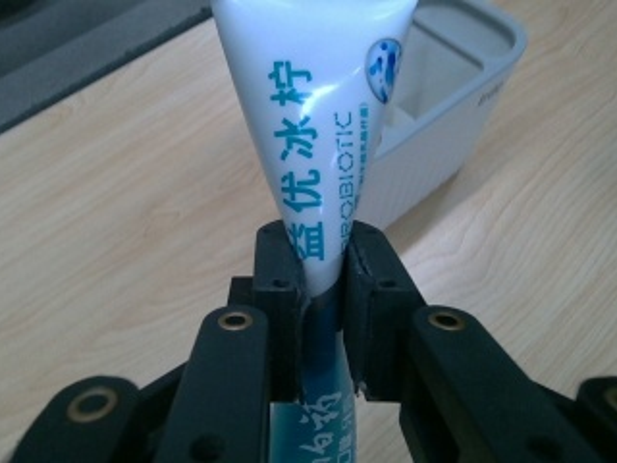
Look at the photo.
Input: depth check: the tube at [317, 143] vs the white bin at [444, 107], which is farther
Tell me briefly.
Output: It's the white bin.
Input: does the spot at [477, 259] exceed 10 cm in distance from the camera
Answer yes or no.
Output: yes
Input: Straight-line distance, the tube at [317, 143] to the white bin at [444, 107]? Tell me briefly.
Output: 16.5 cm or so.
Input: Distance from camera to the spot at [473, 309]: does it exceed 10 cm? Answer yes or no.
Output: yes
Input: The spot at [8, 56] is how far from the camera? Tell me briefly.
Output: Somewhere near 129.8 cm.
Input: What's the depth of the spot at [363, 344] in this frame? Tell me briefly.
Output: That's 8.2 cm.
